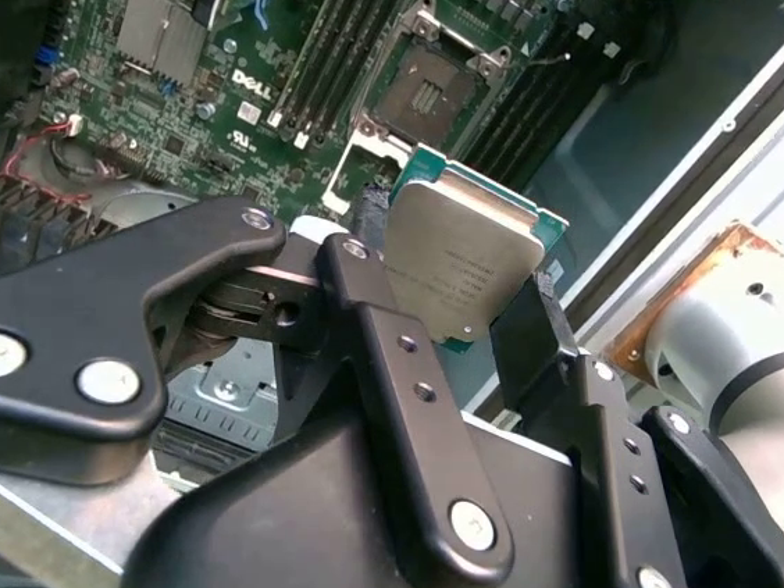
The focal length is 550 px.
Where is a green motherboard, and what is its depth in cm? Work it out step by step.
Pixel: (278, 82)
Endpoints: (47, 91), (509, 91)
Size in pixels = 509 - 47 = 462 px
Real size: about 29.9 cm
Distance from the camera = focal length * real size / size in pixels = 550 * 29.9 / 462 = 35.6 cm
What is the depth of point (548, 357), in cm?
12.7
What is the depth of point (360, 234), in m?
0.12
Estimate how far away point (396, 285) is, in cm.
15.1
